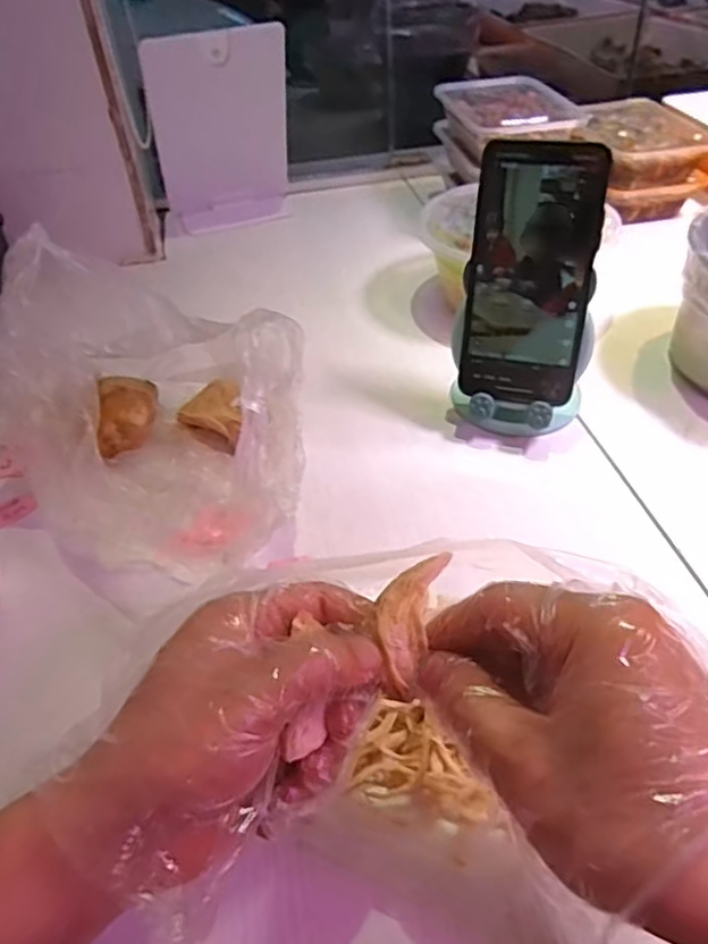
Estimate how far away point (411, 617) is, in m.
0.258
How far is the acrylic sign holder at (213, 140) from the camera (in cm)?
76.4
